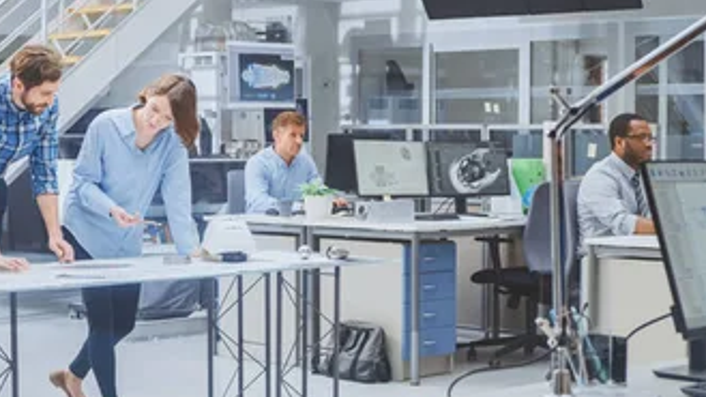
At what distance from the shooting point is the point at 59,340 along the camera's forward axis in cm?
925

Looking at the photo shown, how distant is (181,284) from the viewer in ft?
32.3

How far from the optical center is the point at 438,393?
7.30m

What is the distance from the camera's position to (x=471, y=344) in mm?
8380

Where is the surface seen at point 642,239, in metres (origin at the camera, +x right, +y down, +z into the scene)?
(1.22, 0.17, 6.53)

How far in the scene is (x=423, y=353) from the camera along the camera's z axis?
7822 mm

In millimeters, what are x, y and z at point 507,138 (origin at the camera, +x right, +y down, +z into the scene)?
(1343, -521, 13456)

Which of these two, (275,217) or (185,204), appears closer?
(185,204)

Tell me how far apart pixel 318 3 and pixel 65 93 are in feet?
13.0

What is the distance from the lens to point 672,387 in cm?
279

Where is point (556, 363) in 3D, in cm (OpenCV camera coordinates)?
(34, 28, 259)

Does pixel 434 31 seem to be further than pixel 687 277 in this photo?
Yes

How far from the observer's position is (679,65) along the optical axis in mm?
12432

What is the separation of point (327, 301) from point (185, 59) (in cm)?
535

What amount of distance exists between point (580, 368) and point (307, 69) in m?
12.1

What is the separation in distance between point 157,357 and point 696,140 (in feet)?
18.0

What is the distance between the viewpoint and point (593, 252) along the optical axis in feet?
21.4

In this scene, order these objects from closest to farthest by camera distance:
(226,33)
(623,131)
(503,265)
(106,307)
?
(106,307)
(623,131)
(503,265)
(226,33)

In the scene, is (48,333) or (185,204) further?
(48,333)

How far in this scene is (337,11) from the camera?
14870 mm

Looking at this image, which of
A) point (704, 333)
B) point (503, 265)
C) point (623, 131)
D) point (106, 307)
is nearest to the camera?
point (704, 333)

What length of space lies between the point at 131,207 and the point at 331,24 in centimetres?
856

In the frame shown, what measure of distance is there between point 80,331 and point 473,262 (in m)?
2.51
